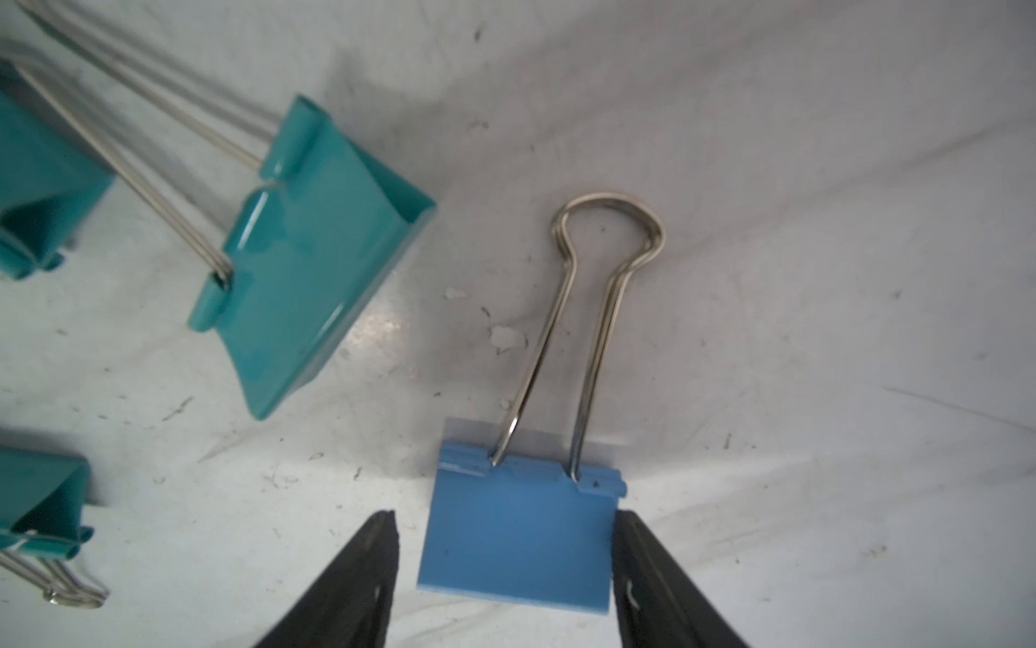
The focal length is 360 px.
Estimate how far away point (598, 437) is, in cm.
9.8
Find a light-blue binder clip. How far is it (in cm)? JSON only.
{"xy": [332, 217], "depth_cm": 6.0}
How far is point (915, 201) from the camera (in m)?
0.070
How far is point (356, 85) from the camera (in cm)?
6.3
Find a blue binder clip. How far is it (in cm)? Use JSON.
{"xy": [523, 516], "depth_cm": 9.7}
